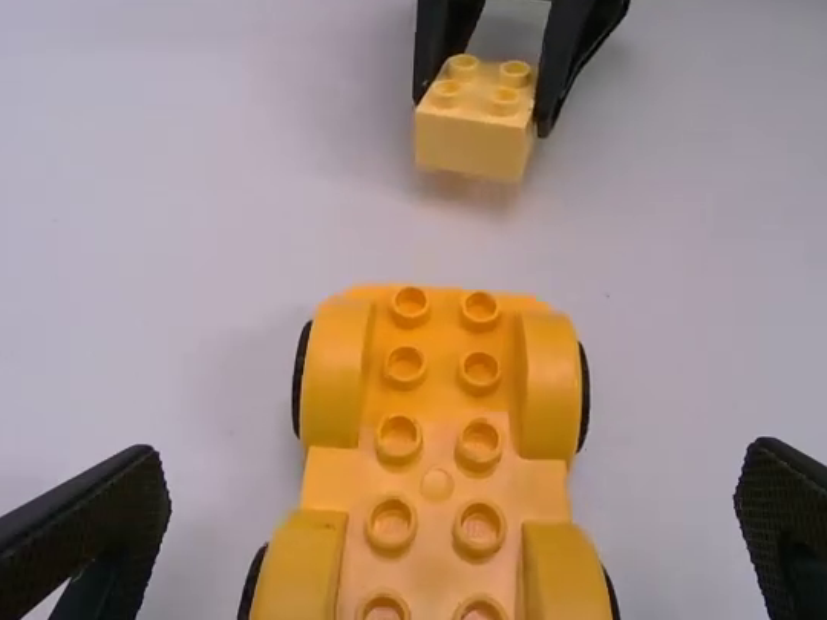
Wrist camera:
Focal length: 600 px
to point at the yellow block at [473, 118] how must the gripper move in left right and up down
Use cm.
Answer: right by 0.6, up by 3.4
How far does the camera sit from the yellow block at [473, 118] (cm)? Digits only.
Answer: 17.0
